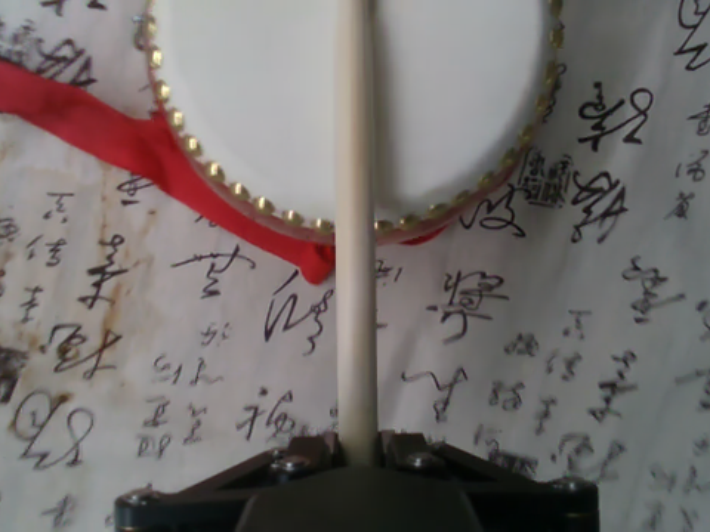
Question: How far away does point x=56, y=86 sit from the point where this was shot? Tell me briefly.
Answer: Depth: 13.5 inches.

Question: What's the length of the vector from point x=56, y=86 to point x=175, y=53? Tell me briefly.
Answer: ~4.8 inches

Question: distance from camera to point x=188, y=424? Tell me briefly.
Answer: 14.9 inches, roughly.

